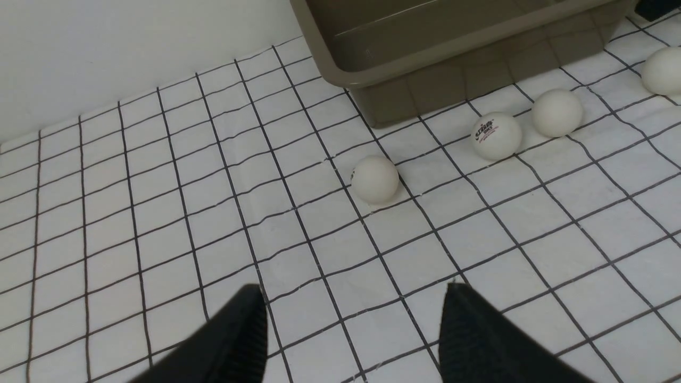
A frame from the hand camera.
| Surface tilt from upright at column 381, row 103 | 15° |
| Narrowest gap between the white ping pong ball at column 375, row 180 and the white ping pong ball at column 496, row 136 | 0.068 m |
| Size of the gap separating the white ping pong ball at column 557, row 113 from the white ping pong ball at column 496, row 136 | 0.023 m |
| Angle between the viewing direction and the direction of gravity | 38° |
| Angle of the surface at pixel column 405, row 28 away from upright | 90° |
